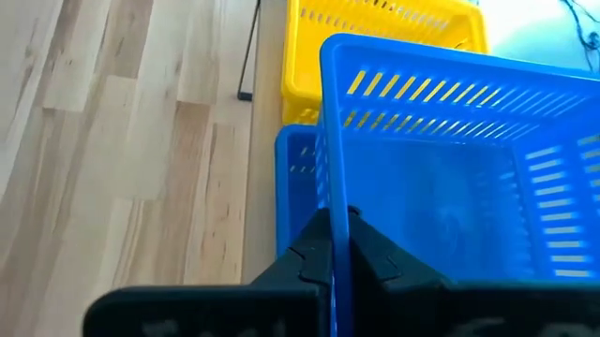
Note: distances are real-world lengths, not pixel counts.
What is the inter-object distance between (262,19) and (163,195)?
206mm

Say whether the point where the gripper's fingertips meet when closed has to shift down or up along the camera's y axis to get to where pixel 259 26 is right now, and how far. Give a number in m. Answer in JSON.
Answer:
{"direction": "up", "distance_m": 0.135}

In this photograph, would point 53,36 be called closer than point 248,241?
No

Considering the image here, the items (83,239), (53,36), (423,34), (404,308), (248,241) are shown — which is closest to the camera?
(404,308)

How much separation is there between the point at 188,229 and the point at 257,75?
18.7cm

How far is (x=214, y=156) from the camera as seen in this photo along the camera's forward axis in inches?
13.90

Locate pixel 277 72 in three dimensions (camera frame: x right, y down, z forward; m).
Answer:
(-0.020, -0.075, 0.235)

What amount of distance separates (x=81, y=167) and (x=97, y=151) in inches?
0.87

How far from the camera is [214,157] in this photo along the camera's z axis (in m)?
0.353

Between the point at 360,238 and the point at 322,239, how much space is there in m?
0.010

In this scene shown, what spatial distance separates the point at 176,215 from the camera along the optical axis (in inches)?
12.76

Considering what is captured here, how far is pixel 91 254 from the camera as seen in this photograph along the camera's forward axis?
0.290 m

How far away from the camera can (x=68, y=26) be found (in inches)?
13.26

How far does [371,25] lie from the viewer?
25.8cm

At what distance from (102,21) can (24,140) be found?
16.1cm

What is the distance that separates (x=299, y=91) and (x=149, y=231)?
24.2cm

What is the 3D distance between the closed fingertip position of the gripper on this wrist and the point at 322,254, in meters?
0.039

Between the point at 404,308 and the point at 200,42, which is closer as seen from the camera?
the point at 404,308

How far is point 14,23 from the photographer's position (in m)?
0.320

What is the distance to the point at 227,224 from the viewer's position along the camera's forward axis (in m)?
0.339

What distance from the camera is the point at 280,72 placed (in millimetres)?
235

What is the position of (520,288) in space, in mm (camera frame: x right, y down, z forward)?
(25, 14, 35)

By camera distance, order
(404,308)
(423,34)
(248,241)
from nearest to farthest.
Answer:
(404,308) → (248,241) → (423,34)

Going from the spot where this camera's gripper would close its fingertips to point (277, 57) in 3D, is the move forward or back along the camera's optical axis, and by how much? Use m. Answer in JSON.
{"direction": "forward", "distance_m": 0.129}

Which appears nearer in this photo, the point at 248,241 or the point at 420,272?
the point at 420,272

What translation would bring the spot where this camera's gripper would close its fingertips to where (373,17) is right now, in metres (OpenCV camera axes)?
(0.047, -0.147, 0.144)

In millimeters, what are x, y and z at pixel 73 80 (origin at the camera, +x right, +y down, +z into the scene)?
(-249, -96, 324)
